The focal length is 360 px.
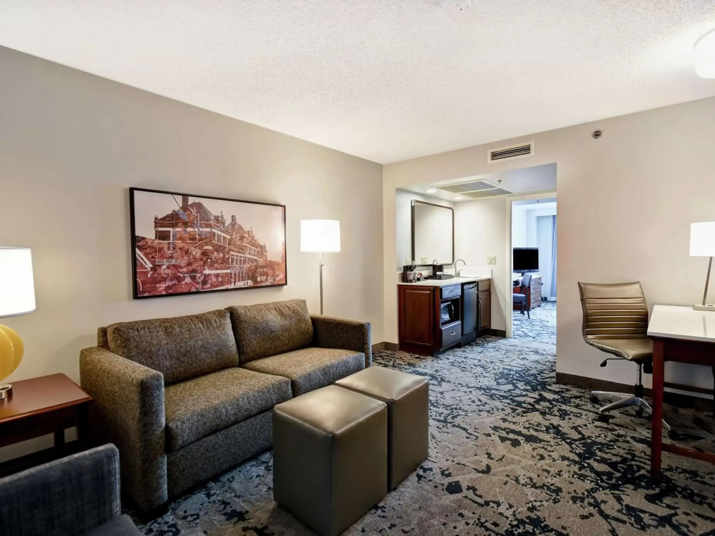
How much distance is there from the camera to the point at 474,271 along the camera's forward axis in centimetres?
580

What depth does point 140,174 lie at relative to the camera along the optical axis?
2563 mm

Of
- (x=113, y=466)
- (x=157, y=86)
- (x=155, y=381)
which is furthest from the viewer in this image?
(x=157, y=86)

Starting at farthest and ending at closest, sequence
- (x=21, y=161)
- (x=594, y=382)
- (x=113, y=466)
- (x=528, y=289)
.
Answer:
1. (x=528, y=289)
2. (x=594, y=382)
3. (x=21, y=161)
4. (x=113, y=466)

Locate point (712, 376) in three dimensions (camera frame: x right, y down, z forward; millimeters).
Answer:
(2790, 857, 2900)

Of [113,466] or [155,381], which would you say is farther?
[155,381]

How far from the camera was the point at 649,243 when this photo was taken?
3140 millimetres

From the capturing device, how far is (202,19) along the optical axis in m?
1.84

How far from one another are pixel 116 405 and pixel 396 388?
4.81ft

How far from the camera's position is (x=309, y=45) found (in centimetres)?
208

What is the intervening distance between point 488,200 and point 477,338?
2.13 m

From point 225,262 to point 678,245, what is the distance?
374 centimetres

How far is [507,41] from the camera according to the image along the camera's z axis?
2.06 m

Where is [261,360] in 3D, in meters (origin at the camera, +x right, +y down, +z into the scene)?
(-0.76, 0.73, 2.86)

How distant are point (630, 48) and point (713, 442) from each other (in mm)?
2543

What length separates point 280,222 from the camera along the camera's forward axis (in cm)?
348

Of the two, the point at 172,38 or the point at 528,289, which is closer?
the point at 172,38

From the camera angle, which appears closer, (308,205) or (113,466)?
(113,466)

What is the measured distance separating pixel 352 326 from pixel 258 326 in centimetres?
80

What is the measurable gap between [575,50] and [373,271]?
3.05 m

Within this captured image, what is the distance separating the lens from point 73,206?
7.48 ft

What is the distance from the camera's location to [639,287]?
10.2 ft

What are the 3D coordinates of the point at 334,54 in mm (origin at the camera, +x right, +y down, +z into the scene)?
(-138, -1278, 2176)
